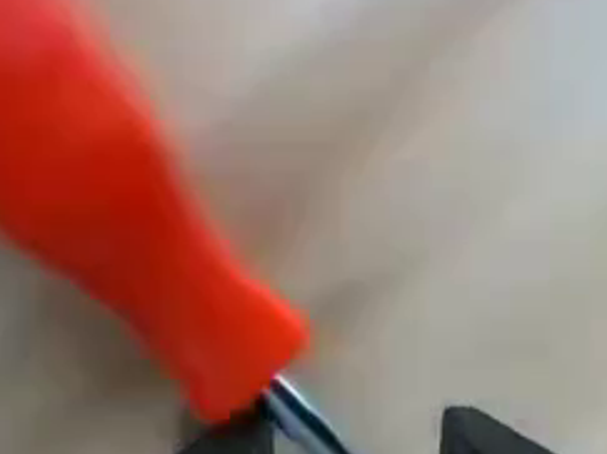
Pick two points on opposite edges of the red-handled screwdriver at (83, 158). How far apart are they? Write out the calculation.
Actual span ≈ 1.9 cm
Edge pixels: (5, 236), (141, 101)
Span in pixels = √((141 − 5)² + (236 − 101)²) = 192 px
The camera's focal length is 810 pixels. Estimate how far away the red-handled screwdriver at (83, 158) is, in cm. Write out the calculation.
Depth = focal length × actual span / span in pixels = 810 × 1.9 / 192 = 8.0 cm
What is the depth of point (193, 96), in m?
0.089
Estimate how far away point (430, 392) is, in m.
0.117
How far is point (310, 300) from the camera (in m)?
0.104
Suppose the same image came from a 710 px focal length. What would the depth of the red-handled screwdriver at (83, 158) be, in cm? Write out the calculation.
Depth = focal length × actual span / span in pixels = 710 × 1.9 / 192 = 7.0 cm
